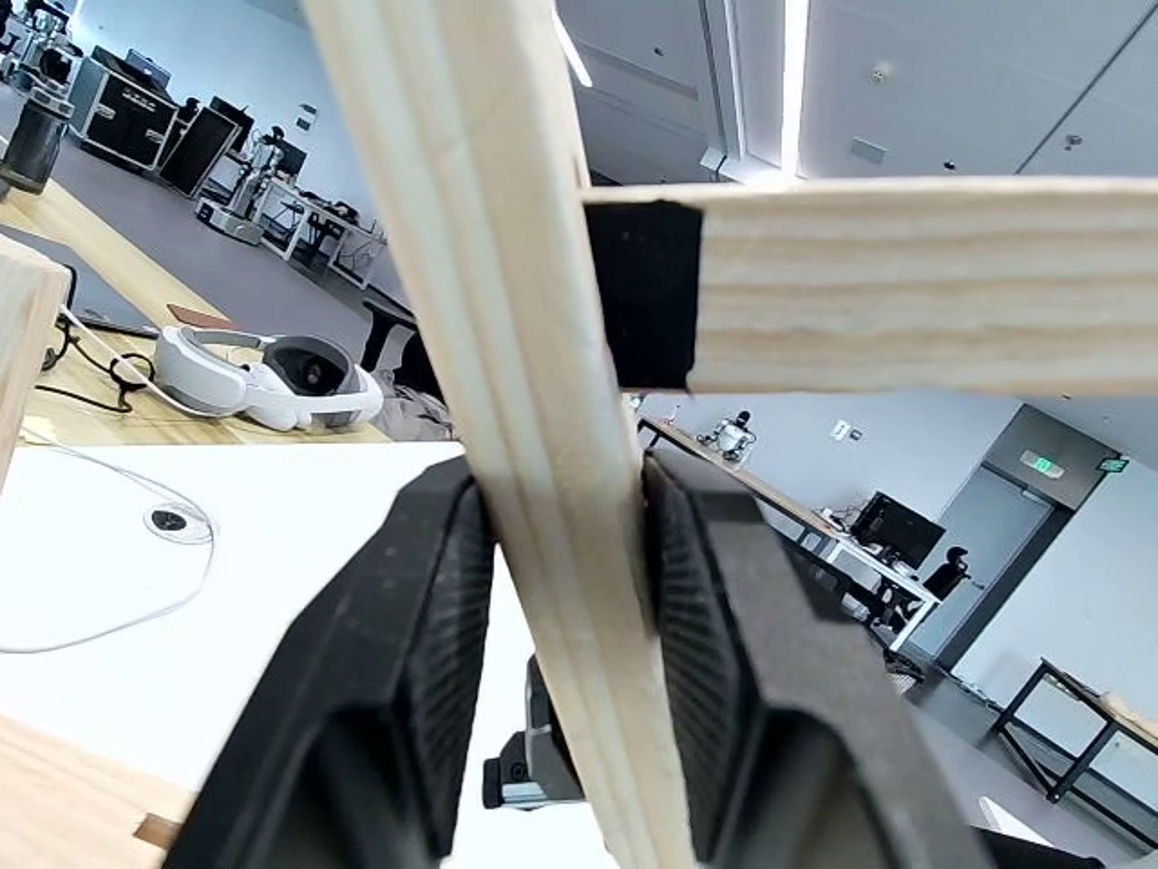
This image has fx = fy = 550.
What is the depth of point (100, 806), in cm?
25.3
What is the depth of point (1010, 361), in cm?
7.0
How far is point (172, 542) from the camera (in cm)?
46.9
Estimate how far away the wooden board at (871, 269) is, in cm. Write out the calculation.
Actual span: about 2.5 cm
Edges: (871, 181), (871, 390)
Span in the image = 390 - 181 = 209 px
Depth = focal length * actual span / span in the image = 550 * 2.5 / 209 = 6.6 cm
